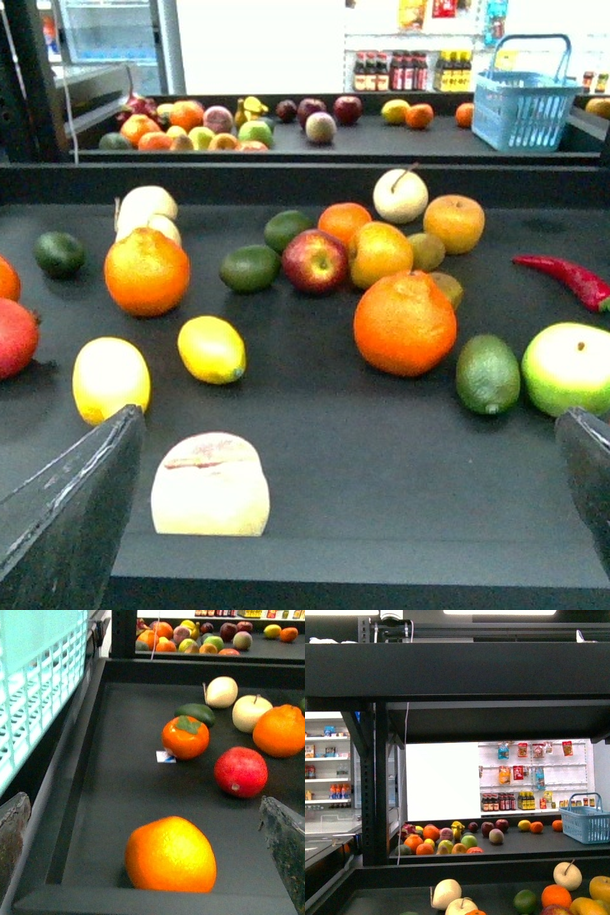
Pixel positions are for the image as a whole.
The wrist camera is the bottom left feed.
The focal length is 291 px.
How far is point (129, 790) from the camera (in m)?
0.517
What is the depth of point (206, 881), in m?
0.301
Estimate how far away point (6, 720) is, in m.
0.251
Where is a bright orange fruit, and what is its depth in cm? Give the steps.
Position in the image: (170, 854)
Endpoints: (125, 851), (214, 855)
Size in pixels = sqrt((214 - 125)^2 + (855 - 851)^2) = 89 px
True size: about 10.0 cm
Depth = focal length * true size / size in pixels = 291 * 10.0 / 89 = 32.7 cm
